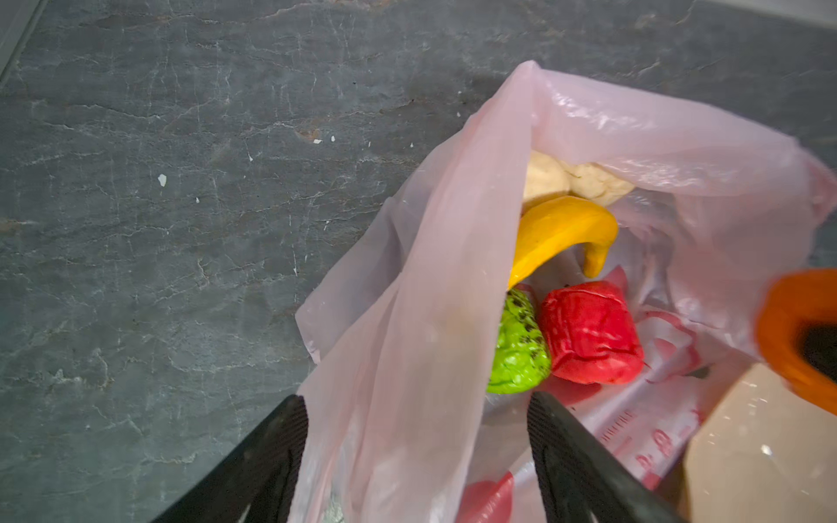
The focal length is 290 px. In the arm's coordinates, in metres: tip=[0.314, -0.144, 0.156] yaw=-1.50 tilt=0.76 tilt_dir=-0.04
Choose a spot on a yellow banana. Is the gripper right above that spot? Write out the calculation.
Yellow banana: pixel (568, 220)
Where the gripper would land: (395, 372)
Offset right in the picture ≈ 0.107 m
Offset up in the picture ≈ 0.093 m
Picture right, in the arm's axes = (cos(yaw), sin(yaw)) = (cos(-1.50), sin(-1.50)) = (0.071, -0.997)
Picture up, in the arm's axes = (-sin(yaw), cos(yaw)) = (0.997, 0.071)
Move = offset right × picture right + offset up × picture up = 0.107 × (0.071, -0.997) + 0.093 × (0.997, 0.071) = (0.100, -0.100) m
Goal = tip + move = (0.314, -0.144) + (0.100, -0.100) = (0.414, -0.244) m
Distance to move = √(0.100² + (-0.100)²) = 0.141 m
Lined up (within 0.02 m)? 0.141 ≥ 0.02, so no
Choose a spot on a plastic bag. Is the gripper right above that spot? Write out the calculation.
Plastic bag: pixel (725, 208)
Where the gripper would land: (395, 372)
Offset right in the picture ≈ 0.226 m
Offset up in the picture ≈ 0.105 m
Picture right, in the arm's axes = (cos(yaw), sin(yaw)) = (cos(-1.50), sin(-1.50)) = (0.071, -0.997)
Picture up, in the arm's axes = (-sin(yaw), cos(yaw)) = (0.997, 0.071)
Move = offset right × picture right + offset up × picture up = 0.226 × (0.071, -0.997) + 0.105 × (0.997, 0.071) = (0.121, -0.218) m
Goal = tip + move = (0.314, -0.144) + (0.121, -0.218) = (0.435, -0.362) m
Distance to move = √(0.121² + (-0.218)²) = 0.249 m
Lined up (within 0.02 m)? 0.249 ≥ 0.02, so no
